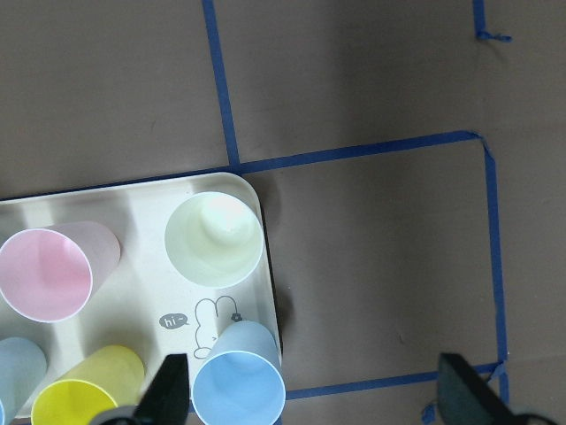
Should the TCP slide left or right to align with the tray near (148, 310)?
=> Left
Looking at the gripper, is the pale blue IKEA cup near (22, 359) off to its left or its right?
=> Left
How much more must the gripper move forward for its fingers to be level with the tray near (148, 310) in cm?
=> Roughly 24.4 cm
